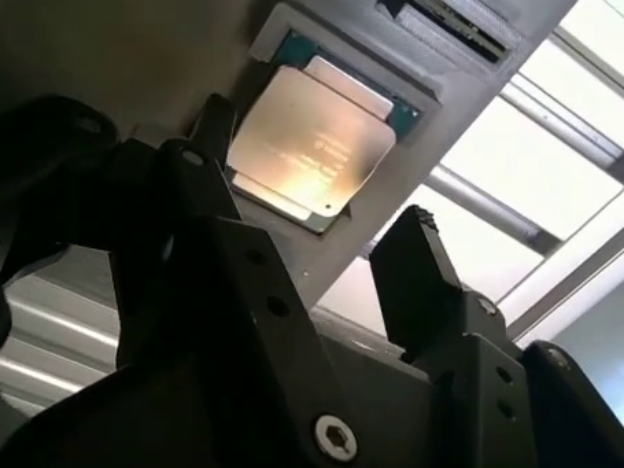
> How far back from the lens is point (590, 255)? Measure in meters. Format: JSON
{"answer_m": 0.221}
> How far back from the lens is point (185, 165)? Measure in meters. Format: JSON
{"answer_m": 0.105}
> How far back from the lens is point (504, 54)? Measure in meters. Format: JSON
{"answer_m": 0.138}
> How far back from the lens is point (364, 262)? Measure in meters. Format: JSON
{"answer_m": 0.217}
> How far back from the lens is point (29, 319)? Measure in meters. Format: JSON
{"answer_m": 0.228}
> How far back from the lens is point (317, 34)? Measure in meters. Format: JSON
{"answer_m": 0.147}
